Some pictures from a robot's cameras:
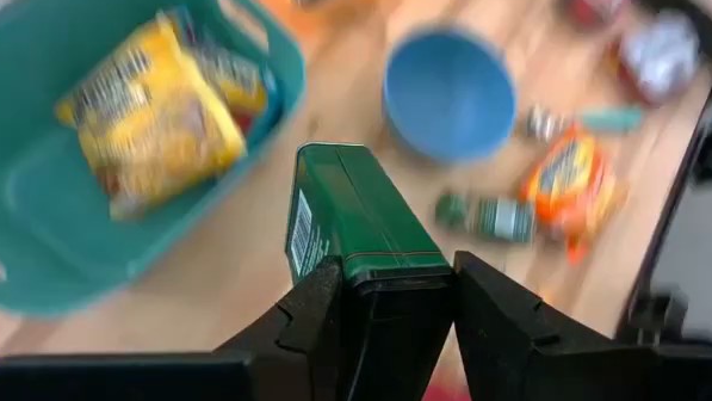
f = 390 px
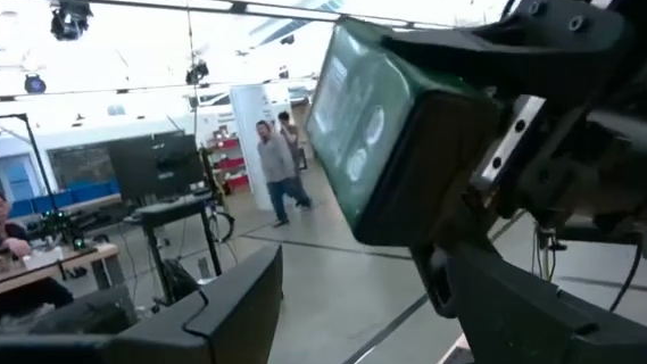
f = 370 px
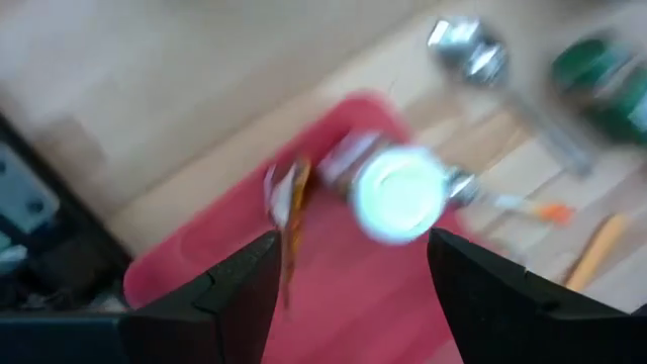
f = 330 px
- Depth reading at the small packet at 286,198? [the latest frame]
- 9.0 inches
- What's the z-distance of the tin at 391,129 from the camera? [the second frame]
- 4.5 inches
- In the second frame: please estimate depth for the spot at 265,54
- 206.6 inches
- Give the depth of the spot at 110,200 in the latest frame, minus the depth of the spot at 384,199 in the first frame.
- 4.6 inches
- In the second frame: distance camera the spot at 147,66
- 194.4 inches
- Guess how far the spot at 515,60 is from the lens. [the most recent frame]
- 10.6 inches
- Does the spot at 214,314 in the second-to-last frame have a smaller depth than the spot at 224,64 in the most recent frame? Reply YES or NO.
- YES
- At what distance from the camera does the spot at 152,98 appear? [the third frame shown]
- 9.0 inches
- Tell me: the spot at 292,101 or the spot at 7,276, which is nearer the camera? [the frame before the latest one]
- the spot at 7,276
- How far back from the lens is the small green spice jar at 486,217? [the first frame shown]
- 16.2 inches
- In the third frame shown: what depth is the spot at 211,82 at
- 9.2 inches
